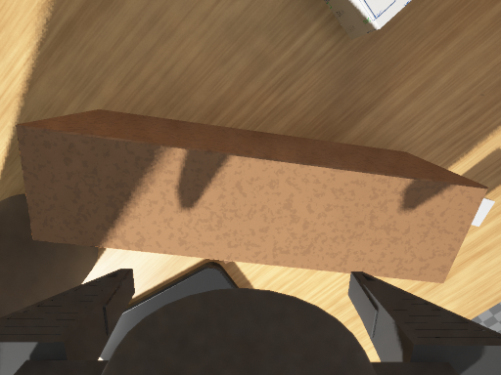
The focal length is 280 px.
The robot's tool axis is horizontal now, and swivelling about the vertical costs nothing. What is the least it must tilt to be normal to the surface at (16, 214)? 2°.
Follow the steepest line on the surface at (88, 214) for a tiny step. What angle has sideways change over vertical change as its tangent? 90°.
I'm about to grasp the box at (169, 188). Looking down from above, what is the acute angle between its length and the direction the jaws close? 7°.
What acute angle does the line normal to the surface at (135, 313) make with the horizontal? 89°.
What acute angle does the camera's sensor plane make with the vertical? 69°.
